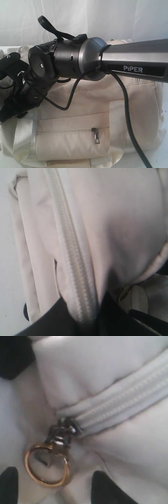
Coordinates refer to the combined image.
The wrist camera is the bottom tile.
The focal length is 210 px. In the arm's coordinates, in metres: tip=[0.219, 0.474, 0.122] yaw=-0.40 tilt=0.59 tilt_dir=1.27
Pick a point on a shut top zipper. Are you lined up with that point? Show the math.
Shut top zipper: at (131, 399)
Spot straight below the gripper: (53, 483)
Error right in the picture ≈ 0.035 m
Error up in the picture ≈ 0.038 m
Picture right, in the arm's axes = (cos(yaw), sin(yaw)) = (cos(-0.40), sin(-0.40)) = (0.921, -0.389)
Picture up, in the arm's axes = (-sin(yaw), cos(yaw)) = (0.389, 0.921)
Move = error right × picture right + error up × picture up = 0.035 × (0.921, -0.389) + 0.038 × (0.389, 0.921) = (0.047, 0.021) m
New position = tip + move = (0.219, 0.474) + (0.047, 0.021) = (0.266, 0.495) m
Length of the move = √(0.047² + 0.021²) = 0.051 m
Lined up (within 0.02 m)? 0.051 ≥ 0.02, so no
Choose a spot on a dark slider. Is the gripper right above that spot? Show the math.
Dark slider: at (61, 435)
Spot straight below the gripper: (53, 483)
Error right in the picture ≈ 0.005 m
Error up in the picture ≈ 0.024 m
Picture right, in the arm's axes = (cos(yaw), sin(yaw)) = (cos(-0.40), sin(-0.40)) = (0.921, -0.389)
Picture up, in the arm's axes = (-sin(yaw), cos(yaw)) = (0.389, 0.921)
Move = error right × picture right + error up × picture up = 0.005 × (0.921, -0.389) + 0.024 × (0.389, 0.921) = (0.014, 0.020) m
New position = tip + move = (0.219, 0.474) + (0.014, 0.020) = (0.233, 0.494) m
Length of the move = √(0.014² + 0.020²) = 0.024 m
Lined up (within 0.02 m)? 0.024 ≥ 0.02, so no
